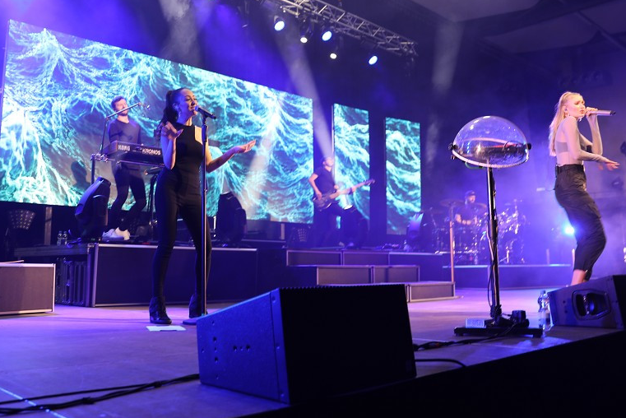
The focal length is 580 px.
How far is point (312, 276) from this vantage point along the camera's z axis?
6.77 meters

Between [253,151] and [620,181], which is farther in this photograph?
[620,181]

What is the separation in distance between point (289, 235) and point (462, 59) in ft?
19.7

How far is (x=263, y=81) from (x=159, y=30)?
2.11m

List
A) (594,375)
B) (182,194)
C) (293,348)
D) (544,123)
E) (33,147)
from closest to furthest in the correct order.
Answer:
(293,348) < (594,375) < (182,194) < (33,147) < (544,123)

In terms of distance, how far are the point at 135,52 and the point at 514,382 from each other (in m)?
7.03

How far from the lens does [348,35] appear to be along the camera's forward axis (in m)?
9.76

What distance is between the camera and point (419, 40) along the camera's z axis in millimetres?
11501

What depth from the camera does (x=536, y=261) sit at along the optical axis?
1290 centimetres

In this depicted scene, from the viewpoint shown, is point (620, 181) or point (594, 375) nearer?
point (594, 375)

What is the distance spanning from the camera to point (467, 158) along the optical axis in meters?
3.39

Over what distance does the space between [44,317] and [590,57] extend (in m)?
13.7

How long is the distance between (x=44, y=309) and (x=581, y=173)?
4.48 meters

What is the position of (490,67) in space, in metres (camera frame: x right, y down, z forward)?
(4.08, -3.26, 13.43)

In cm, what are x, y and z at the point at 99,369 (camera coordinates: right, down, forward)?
(-74, 56, 198)

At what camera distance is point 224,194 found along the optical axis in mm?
7620

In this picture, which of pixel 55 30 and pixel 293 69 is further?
pixel 293 69

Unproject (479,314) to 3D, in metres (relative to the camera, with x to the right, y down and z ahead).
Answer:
(1.43, 0.90, 5.10)

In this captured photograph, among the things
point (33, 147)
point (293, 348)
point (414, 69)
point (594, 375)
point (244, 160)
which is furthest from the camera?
point (414, 69)

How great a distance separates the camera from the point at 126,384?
1678 millimetres

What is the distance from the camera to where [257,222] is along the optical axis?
9.23 meters

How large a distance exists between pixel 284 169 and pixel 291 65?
202cm

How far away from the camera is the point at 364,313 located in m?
1.64
